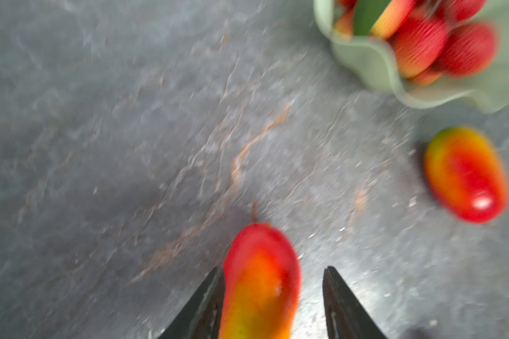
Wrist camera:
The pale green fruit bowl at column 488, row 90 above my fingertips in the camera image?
Yes.

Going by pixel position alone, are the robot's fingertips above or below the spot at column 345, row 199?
Below.

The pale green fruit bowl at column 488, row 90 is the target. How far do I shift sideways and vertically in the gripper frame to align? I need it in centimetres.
18.2 cm to the right, 7.0 cm up.

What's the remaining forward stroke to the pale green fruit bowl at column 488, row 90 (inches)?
About 4.3 in.

